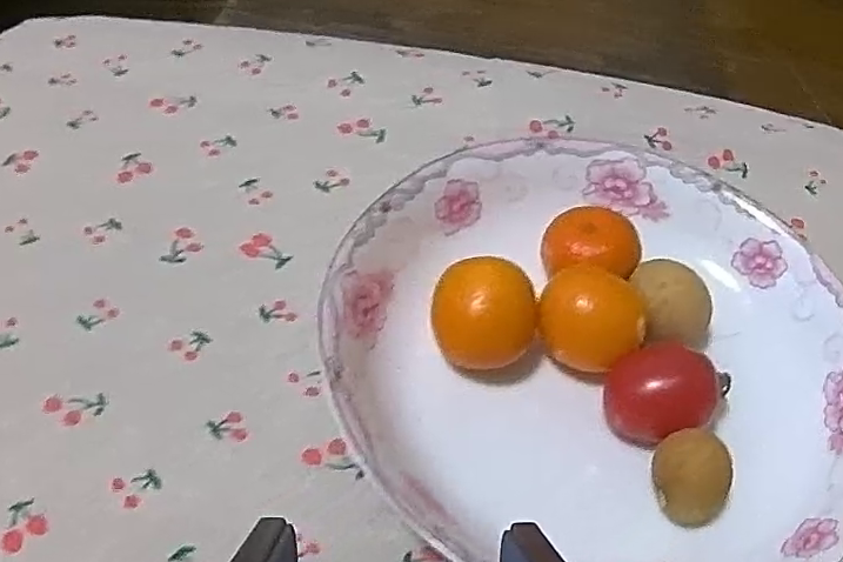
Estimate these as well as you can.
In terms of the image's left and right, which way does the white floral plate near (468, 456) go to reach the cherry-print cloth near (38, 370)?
Left

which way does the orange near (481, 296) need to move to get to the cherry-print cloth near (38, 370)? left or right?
Left

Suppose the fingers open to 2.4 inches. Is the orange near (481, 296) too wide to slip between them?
No

